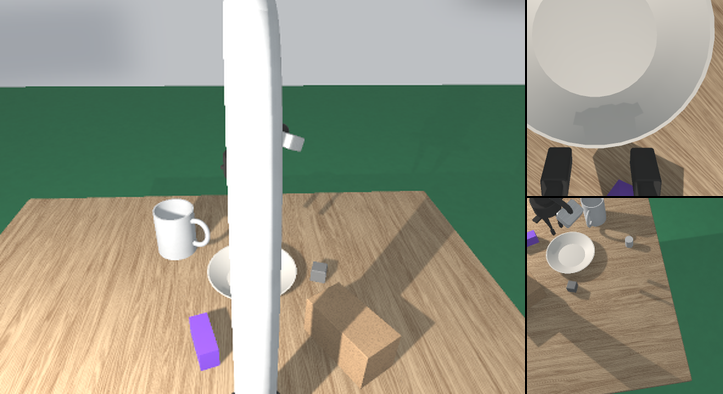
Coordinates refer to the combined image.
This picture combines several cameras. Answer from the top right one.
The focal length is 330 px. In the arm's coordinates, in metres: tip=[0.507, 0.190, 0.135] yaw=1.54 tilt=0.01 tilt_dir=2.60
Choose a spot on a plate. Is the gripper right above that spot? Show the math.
Plate: at (594, 52)
Spot straight below the gripper: (600, 56)
Gap right in the picture ≈ -0.005 m
Gap up in the picture ≈ 0.004 m
Picture right, in the arm's axes = (cos(yaw), sin(yaw)) = (cos(1.54), sin(1.54)) = (0.031, 1.000)
Picture up, in the arm's axes = (-sin(yaw), cos(yaw)) = (-1.000, 0.031)
Move = gap right × picture right + gap up × picture up = -0.005 × (0.031, 1.000) + 0.004 × (-1.000, 0.031) = (-0.004, -0.005) m
Goal = tip + move = (0.507, 0.190) + (-0.004, -0.005) = (0.503, 0.185) m
Distance to move = √((-0.004)² + (-0.005)²) = 0.006 m
Lined up (within 0.02 m)? 0.006 < 0.02, so yes
